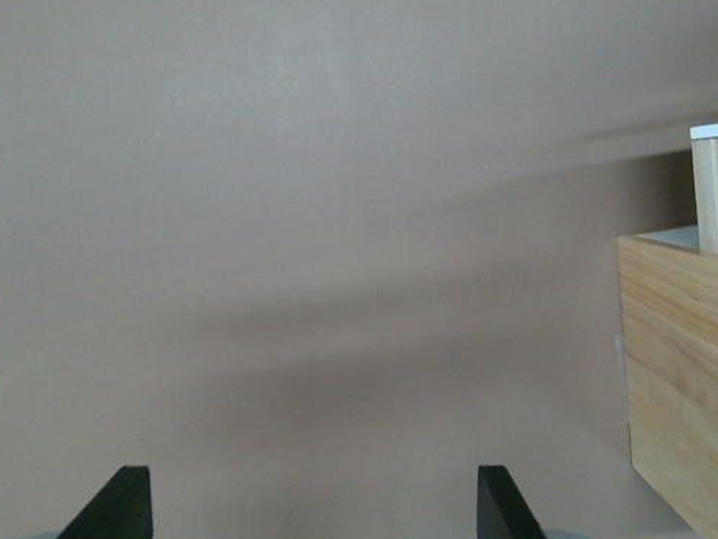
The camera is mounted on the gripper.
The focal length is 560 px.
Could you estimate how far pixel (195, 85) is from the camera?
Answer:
Roughly 20.0 inches.
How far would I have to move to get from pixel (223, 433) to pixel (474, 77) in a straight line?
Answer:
roughly 17.0 inches
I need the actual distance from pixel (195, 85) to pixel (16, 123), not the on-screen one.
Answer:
6.8 inches
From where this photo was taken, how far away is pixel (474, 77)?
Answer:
I'd estimate 20.3 inches.
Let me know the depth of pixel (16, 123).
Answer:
20.0 inches.
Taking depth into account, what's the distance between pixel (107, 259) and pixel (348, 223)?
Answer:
My estimate is 9.3 inches.
